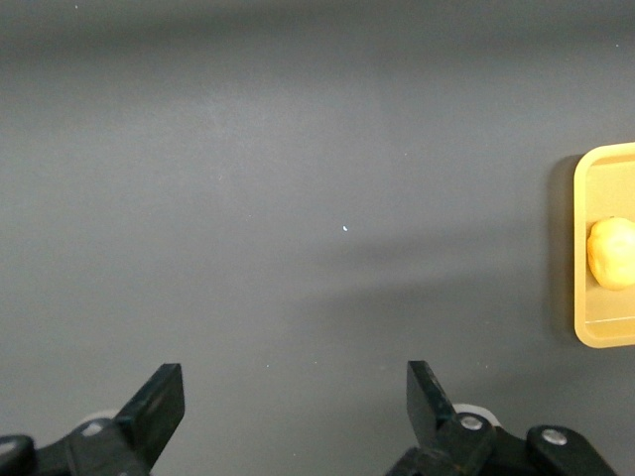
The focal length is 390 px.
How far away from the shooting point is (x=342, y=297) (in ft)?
1.704

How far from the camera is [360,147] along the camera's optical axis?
1.598 feet

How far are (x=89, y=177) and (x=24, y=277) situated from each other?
0.544ft

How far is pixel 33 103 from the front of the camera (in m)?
0.473

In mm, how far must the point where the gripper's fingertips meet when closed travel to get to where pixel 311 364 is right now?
386

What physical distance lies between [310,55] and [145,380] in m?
0.488

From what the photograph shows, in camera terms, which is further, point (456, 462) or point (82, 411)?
point (82, 411)

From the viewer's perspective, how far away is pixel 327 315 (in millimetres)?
524

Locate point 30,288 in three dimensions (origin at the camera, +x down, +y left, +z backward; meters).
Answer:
(0.062, 0.390, -0.512)

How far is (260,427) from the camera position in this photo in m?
0.550

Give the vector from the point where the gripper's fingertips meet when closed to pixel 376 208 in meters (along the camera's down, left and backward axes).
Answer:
(-0.106, -0.083, -0.336)

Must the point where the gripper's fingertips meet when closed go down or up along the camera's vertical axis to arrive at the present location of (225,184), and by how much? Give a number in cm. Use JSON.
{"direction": "up", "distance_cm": 13.6}

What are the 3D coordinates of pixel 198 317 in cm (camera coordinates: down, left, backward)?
(10.3, 16.5, -52.2)

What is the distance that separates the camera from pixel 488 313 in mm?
526

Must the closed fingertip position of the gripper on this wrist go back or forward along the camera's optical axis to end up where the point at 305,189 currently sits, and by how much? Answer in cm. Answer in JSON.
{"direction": "forward", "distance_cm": 33.1}

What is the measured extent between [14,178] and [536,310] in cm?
71.2

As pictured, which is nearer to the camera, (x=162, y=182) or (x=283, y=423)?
(x=162, y=182)

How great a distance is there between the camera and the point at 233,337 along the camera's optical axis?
527 mm

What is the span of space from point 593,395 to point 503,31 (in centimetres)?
51.4

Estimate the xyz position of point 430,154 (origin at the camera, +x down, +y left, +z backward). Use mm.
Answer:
(-112, -140, -489)

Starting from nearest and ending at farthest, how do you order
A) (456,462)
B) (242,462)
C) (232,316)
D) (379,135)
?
(456,462), (379,135), (232,316), (242,462)

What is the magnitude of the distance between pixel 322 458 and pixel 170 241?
38.1cm

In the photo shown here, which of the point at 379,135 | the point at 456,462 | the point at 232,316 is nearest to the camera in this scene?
the point at 456,462

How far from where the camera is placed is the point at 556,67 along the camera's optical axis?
0.474 metres

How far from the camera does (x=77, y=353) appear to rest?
1.734 ft

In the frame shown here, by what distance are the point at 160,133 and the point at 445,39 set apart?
0.372 metres

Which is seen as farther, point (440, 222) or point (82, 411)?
point (82, 411)
